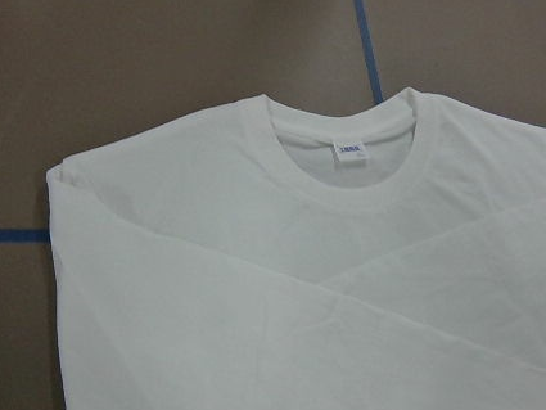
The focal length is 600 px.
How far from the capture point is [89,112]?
49.8 cm

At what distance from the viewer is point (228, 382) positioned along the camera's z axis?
0.430 m

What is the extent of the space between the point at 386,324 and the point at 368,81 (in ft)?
0.794

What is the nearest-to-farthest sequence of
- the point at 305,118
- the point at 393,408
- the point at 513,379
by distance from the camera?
the point at 393,408, the point at 513,379, the point at 305,118

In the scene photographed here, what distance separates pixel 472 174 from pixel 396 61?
0.139 metres

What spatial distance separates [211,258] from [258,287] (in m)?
0.043

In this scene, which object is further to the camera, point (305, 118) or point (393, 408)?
point (305, 118)

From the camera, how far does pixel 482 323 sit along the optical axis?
49.8cm

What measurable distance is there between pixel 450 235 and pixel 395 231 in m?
0.054

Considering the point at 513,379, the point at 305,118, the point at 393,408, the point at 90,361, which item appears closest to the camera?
the point at 90,361

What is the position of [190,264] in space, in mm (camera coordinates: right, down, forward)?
(-63, 45, 459)

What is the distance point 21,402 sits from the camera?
39.4 cm

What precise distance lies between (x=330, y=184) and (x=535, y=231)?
0.660ft

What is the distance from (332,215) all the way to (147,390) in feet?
0.674

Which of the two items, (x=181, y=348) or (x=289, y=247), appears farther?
(x=289, y=247)

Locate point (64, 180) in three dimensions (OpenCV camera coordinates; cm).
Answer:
(-16.0, -1.9, 46.3)

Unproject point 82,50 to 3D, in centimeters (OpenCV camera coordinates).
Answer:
(-16.4, -13.3, 52.2)

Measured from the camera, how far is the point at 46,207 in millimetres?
456

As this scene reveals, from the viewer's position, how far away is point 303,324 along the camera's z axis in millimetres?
461

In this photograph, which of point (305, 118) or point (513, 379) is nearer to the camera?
point (513, 379)

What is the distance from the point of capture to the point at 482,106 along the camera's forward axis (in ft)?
1.999

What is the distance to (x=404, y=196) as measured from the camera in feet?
1.756

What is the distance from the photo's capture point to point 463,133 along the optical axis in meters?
0.586
